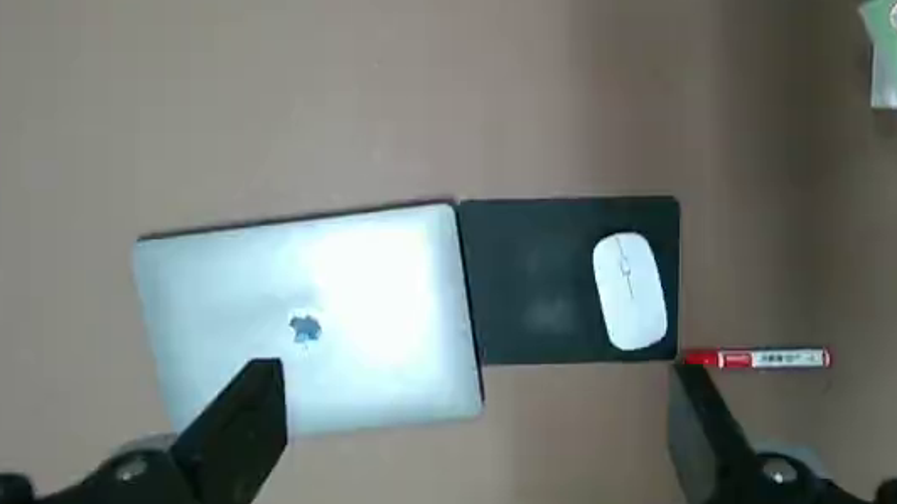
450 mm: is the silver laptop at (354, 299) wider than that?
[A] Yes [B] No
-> B
